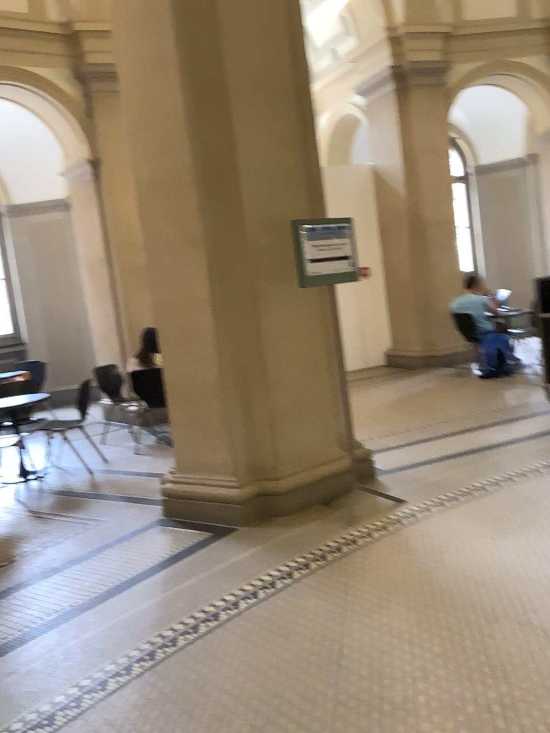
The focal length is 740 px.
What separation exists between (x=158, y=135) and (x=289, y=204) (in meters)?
0.92

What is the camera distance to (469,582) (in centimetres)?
334

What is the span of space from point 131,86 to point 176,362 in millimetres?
1778

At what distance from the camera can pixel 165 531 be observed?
182 inches

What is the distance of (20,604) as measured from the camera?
12.4 ft

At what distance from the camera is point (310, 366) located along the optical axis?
16.0 feet

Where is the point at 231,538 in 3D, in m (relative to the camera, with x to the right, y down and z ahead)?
(-0.26, 1.01, 4.36)

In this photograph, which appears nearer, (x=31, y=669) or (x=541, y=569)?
(x=31, y=669)

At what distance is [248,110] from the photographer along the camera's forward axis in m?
4.58

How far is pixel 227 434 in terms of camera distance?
15.4 feet

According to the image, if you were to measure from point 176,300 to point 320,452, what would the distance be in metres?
1.39

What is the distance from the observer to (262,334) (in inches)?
183

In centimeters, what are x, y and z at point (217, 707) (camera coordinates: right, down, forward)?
(-20, 120, 262)

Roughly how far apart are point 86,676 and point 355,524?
184 cm

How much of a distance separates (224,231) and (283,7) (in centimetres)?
153

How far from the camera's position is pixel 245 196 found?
4582mm

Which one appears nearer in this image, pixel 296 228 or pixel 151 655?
pixel 151 655

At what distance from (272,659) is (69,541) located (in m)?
2.16

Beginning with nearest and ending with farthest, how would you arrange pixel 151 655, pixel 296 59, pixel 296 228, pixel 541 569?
pixel 151 655, pixel 541 569, pixel 296 228, pixel 296 59

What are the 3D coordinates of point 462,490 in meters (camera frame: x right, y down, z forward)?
(1.18, 0.78, 4.66)

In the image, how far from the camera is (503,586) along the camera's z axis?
3.26 m

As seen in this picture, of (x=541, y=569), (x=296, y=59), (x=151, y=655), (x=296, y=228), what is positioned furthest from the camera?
(x=296, y=59)
